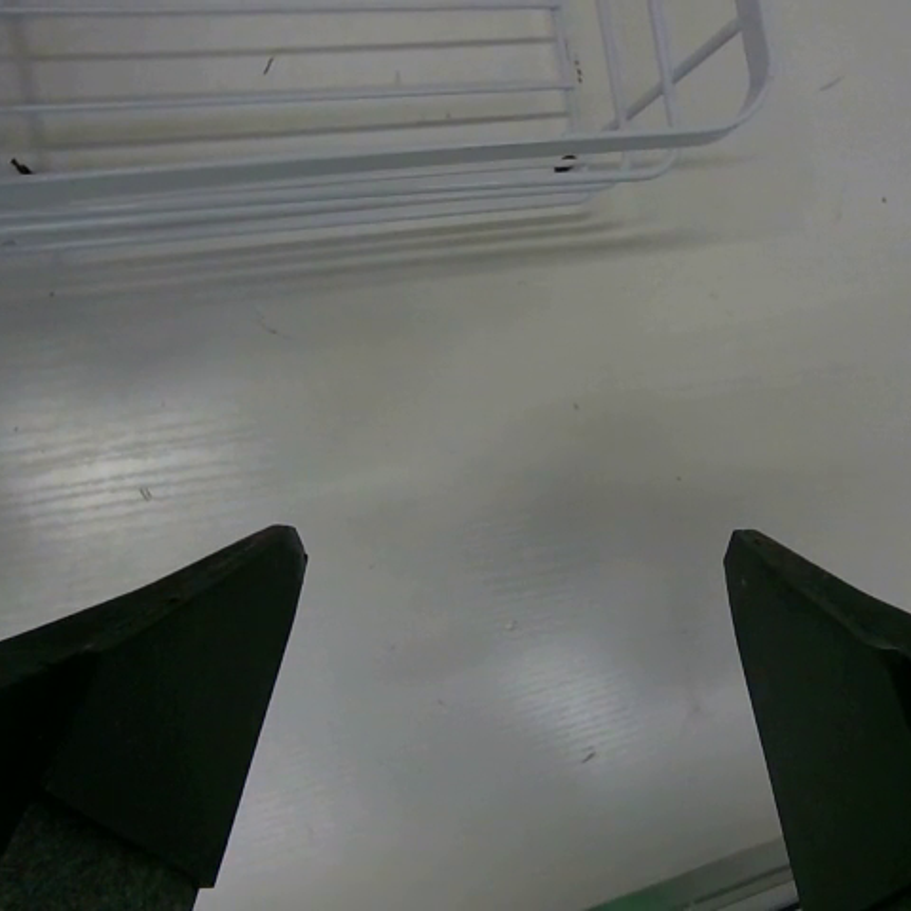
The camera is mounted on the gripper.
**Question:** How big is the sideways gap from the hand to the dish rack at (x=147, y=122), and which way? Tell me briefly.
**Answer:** It comes to 5.3 in left.

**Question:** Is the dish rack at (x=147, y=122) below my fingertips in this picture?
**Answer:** No.

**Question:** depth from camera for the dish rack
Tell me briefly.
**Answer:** About 10.2 in from the camera.

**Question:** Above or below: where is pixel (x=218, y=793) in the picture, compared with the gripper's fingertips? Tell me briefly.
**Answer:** In the picture, pixel (x=218, y=793) is below the gripper's fingertips.

